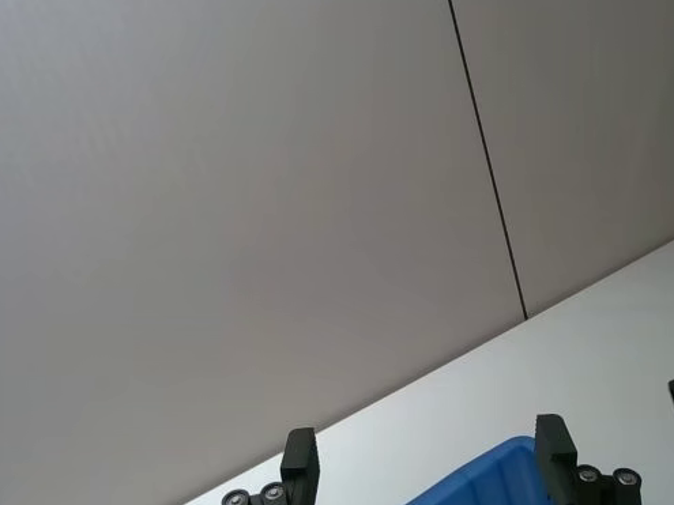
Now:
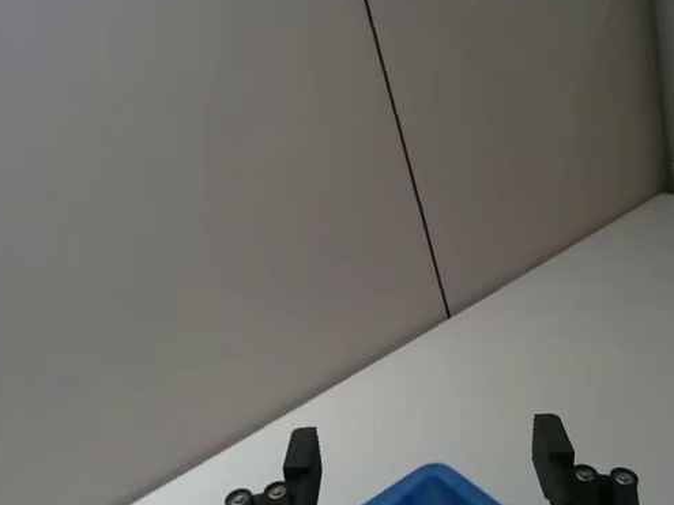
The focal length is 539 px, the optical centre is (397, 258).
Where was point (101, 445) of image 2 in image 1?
[224, 416]
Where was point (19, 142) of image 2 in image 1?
[172, 157]
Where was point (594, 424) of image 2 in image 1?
[669, 417]
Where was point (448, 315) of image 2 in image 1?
[526, 316]
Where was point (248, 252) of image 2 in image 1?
[349, 253]
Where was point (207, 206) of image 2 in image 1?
[316, 211]
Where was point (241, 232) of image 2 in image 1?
[344, 235]
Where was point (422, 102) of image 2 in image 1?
[505, 118]
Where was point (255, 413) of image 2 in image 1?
[351, 397]
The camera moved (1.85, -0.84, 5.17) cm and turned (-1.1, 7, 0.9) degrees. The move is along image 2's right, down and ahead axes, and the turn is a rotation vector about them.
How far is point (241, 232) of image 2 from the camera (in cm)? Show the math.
Match in image 1: (344, 235)
Lens distortion: small
Corrected for the turn = (344, 235) rotated by (1.1, -7, -0.9) degrees = (276, 225)
Disparity in x = 276 - 241 = 35 px
Pixels from centre = 276 - 397 = -121 px
Depth = (focal length * move right - pixels from centre * move ahead) / disparity = (539 * 1.85 - (-121) * 5.17) / 35 = (997.15 - (-625.57)) / 35 = 1622.72 / 35 = 46.4 cm
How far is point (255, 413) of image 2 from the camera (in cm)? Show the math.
Match in image 1: (351, 397)
Lens distortion: small
Corrected for the turn = (351, 397) rotated by (1.1, -7, -0.9) degrees = (286, 390)
Disparity in x = 286 - 255 = 31 px
Pixels from centre = 286 - 397 = -111 px
Depth = (focal length * move right - pixels from centre * move ahead) / disparity = (539 * 1.85 - (-111) * 5.17) / 31 = (997.15 - (-573.87)) / 31 = 1571.02 / 31 = 50.7 cm
